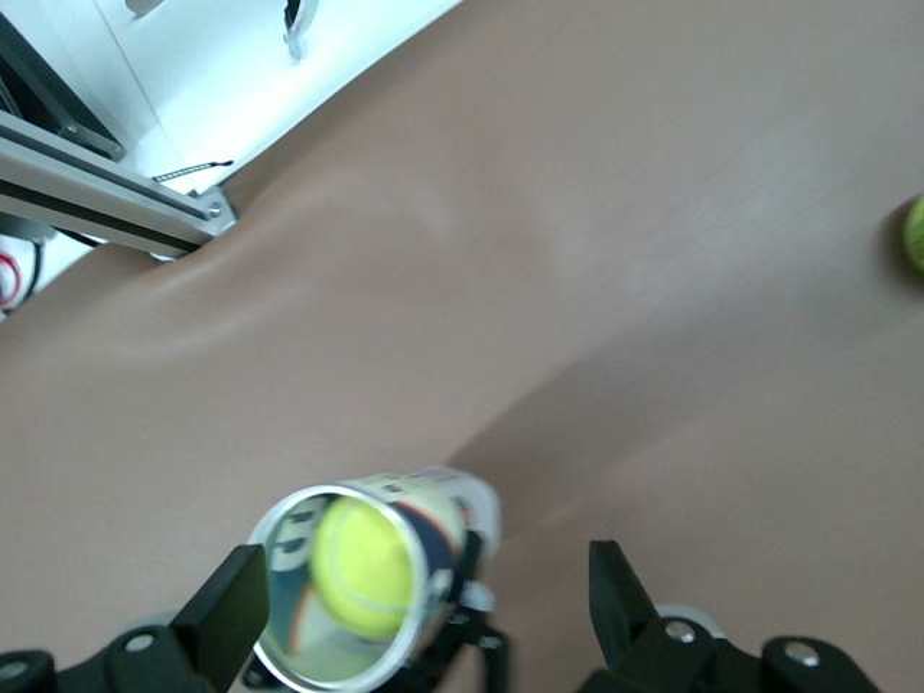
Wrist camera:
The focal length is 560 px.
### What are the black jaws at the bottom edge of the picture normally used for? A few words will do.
Gripping and holding objects

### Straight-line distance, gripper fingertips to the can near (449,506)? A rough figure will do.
Approx. 12 cm

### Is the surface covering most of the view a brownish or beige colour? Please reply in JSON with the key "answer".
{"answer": "yes"}

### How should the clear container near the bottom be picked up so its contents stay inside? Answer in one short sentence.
Grip it gently around its sides and keep the open end tilted upward.

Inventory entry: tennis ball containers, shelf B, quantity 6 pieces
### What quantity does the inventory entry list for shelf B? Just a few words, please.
6 pieces

